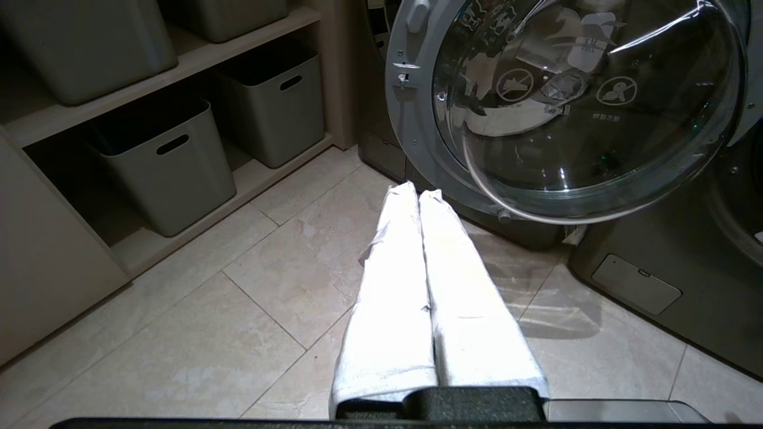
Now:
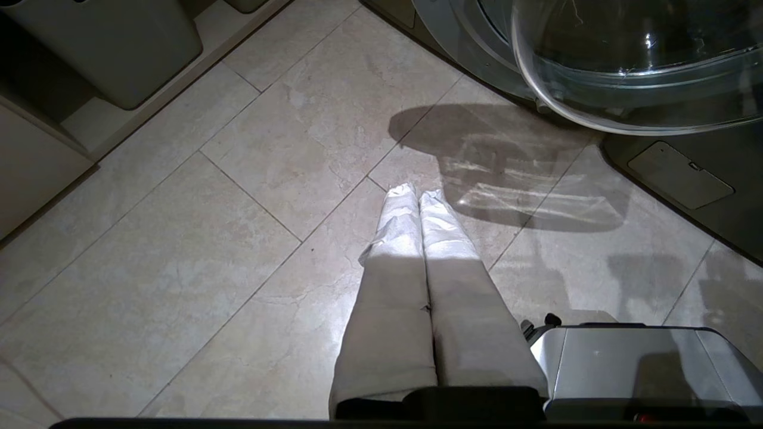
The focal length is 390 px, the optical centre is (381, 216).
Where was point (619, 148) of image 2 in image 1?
[581, 264]
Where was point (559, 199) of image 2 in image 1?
[538, 310]
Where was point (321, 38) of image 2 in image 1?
[331, 186]
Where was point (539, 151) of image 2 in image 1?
[515, 270]
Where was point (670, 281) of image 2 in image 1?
[655, 384]
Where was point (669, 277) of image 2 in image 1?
[653, 380]
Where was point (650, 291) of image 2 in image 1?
[637, 394]
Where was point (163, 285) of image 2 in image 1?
[170, 391]
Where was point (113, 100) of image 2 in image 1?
[159, 228]
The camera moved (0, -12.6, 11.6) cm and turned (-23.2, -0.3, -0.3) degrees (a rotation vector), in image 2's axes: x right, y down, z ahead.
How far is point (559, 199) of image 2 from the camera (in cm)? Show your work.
Match in image 1: (538, 310)
Lens distortion: small
With the camera's turn undone = (538, 310) rotated by (23.2, 0.3, 0.3) degrees = (538, 151)
Disparity in y = 151 - 199 = -48 px
Pixels from centre = 151 - 216 = -65 px
Depth = (focal length * move down - pixels from centre * move ahead) / disparity = (390 * (-12.6) - (-65) * 11.6) / (-48) = (-4914 - (-754)) / (-48) = -4160 / (-48) = 86.7 cm
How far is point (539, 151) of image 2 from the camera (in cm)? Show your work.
Match in image 1: (515, 270)
Lens distortion: small
With the camera's turn undone = (515, 270) rotated by (23.2, 0.3, 0.3) degrees = (521, 110)
Disparity in y = 110 - 151 = -41 px
Pixels from centre = 110 - 216 = -106 px
Depth = (focal length * move down - pixels from centre * move ahead) / disparity = (390 * (-12.6) - (-106) * 11.6) / (-41) = (-4914 - (-1229.6)) / (-41) = -3684.4 / (-41) = 89.9 cm
